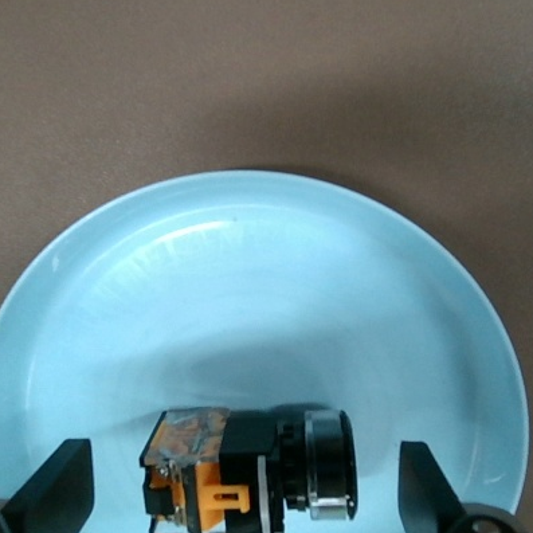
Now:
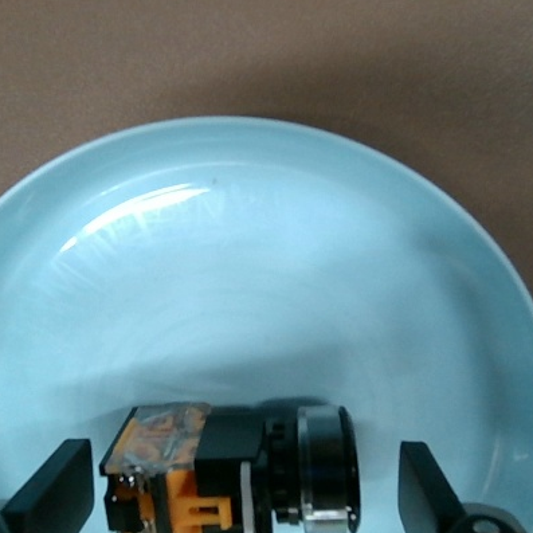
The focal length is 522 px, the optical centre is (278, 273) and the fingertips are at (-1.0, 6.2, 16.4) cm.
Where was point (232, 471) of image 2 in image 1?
[250, 464]
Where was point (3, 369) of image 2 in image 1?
[53, 379]
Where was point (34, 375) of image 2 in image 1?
[79, 383]
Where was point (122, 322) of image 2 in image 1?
[155, 338]
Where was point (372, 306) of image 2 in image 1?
[367, 324]
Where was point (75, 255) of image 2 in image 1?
[116, 281]
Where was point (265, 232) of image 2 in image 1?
[277, 262]
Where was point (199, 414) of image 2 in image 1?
[220, 417]
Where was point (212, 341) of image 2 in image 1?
[231, 354]
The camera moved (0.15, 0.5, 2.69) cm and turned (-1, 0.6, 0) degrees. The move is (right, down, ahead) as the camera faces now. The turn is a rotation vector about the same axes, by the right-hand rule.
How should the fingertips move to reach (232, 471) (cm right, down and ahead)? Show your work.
In image 1: (250, 464)
Lens distortion: small
Without the rotation = (250, 464) rotated by (1, -0.6, 0) degrees = (245, 454)
Parallax in y = 454 - 471 = -17 px
Pixels from centre = 454 - 273 = 181 px
Depth = (focal length * move down - pixels from centre * move ahead) / parallax = (522 * 0.5 - 181 * 2.69) / (-17) = (261 - 486.89) / (-17) = -225.89 / (-17) = 13.3 cm
Right of the camera = (x - centre x) * depth / focal length = (232 - 278) * 13.3 / 522 = -1.2 cm
Down from the camera = (y - centre y) * depth / focal length = (471 - 273) * 13.3 / 522 = 5.0 cm
Offset = (right, down, depth) - fingertips = (-1.2, 5.0, 13.3) - (-1.0, 6.2, 16.4) = (-0.2, -1.2, -3.1) cm
Between the fingers? maybe
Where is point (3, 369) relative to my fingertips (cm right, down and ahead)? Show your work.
In image 1: (53, 379)
Lens distortion: small
Without the rotation = (53, 379) rotated by (1, -0.6, 0) degrees = (47, 370)
Parallax in x = 47 - 3 = 44 px
Pixels from centre = 47 - 278 = -231 px
Depth = (focal length * move right - pixels from centre * move ahead) / parallax = (522 * 0.15 - (-231) * 2.69) / 44 = (78.3 - (-621.39)) / 44 = 699.69 / 44 = 15.9 cm
Right of the camera = (x - centre x) * depth / focal length = (3 - 278) * 15.9 / 522 = -8.4 cm
Down from the camera = (y - centre y) * depth / focal length = (369 - 273) * 15.9 / 522 = 2.9 cm
Offset = (right, down, depth) - fingertips = (-8.4, 2.9, 15.9) - (-1.0, 6.2, 16.4) = (-7.4, -3.3, -0.5) cm
Between the fingers? no
